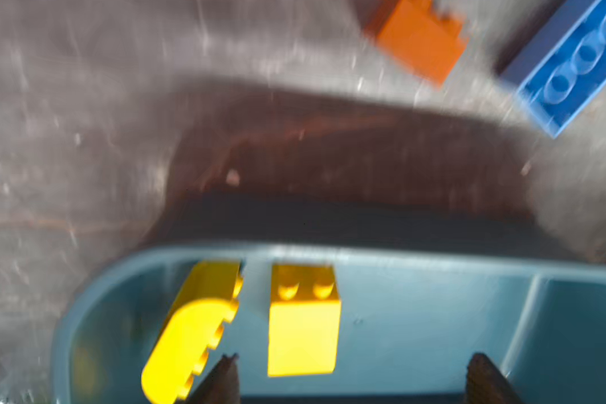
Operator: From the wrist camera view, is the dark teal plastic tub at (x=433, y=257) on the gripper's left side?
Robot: no
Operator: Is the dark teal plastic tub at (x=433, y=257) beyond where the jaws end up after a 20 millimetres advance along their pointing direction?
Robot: yes
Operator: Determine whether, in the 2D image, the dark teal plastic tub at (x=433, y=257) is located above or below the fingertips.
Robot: above
